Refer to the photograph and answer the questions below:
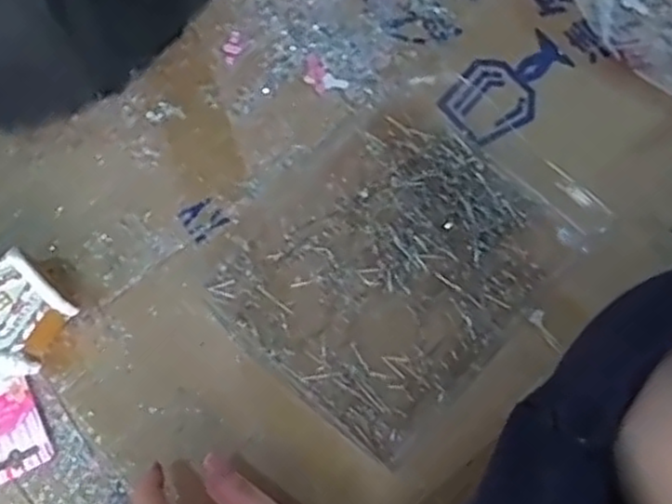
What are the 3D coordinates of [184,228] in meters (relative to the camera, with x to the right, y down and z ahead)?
(-0.101, -0.016, 0.486)

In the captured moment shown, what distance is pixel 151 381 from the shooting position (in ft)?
1.511

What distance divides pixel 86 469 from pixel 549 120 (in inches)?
15.20

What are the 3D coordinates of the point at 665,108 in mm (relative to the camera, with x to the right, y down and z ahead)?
(232, -101, 526)

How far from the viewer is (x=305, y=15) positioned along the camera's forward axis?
53.3 cm

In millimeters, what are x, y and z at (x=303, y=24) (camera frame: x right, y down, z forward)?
(-24, -164, 531)

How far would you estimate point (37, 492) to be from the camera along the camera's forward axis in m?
0.446

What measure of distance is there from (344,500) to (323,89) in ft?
0.901

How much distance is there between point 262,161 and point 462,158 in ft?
0.444

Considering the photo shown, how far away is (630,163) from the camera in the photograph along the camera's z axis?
1.693ft

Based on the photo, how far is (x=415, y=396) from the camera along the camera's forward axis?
46.0 centimetres

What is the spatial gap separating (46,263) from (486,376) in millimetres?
294

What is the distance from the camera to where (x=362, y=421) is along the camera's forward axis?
1.492 feet

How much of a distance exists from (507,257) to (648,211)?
4.15 inches

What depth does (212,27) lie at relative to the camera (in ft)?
1.728

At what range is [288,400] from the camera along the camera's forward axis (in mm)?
458

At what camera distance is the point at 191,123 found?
20.05 inches

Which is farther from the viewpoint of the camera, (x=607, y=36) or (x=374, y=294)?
(x=607, y=36)

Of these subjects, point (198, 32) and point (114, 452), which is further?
point (198, 32)

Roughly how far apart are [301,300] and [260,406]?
0.234 ft

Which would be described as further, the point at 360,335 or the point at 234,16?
the point at 234,16
